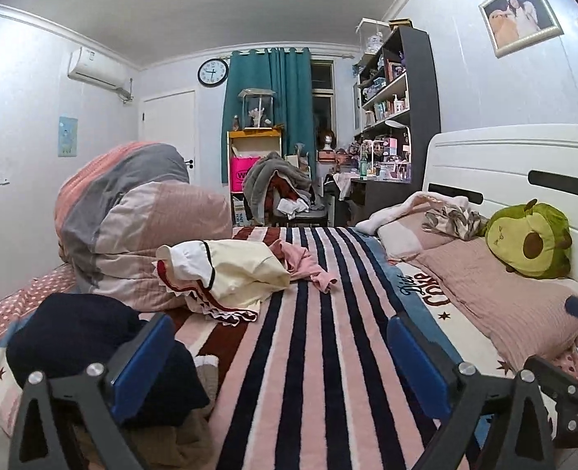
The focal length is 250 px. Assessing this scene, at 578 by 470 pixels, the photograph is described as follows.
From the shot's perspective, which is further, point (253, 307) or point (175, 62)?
point (175, 62)

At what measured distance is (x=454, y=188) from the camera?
3.813 feet

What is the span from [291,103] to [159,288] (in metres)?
2.78

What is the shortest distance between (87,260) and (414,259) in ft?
3.67

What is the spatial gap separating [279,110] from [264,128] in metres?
0.33

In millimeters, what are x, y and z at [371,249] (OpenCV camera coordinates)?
(367, 61, 1084)

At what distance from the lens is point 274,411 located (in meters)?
0.32

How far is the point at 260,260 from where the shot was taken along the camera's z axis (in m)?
0.68

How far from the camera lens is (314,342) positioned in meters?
0.51

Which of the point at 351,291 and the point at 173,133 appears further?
the point at 173,133

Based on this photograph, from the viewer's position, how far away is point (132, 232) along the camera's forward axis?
582 millimetres

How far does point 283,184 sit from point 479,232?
1590 mm

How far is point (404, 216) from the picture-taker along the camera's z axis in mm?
1182

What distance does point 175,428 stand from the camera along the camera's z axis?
0.732ft

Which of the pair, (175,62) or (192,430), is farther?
(175,62)

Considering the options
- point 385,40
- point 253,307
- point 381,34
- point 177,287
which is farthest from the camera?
point 381,34

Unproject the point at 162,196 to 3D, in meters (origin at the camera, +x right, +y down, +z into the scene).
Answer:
(-0.352, -0.110, 0.642)

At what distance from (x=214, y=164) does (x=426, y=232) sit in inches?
106.50

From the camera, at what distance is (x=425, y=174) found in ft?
4.89

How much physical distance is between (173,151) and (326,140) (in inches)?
96.05

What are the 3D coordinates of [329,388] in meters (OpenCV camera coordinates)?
(0.070, 0.258, 0.369)

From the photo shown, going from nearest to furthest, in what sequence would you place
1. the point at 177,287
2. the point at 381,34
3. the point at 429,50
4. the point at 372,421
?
the point at 372,421 → the point at 177,287 → the point at 429,50 → the point at 381,34

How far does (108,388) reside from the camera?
0.06 meters
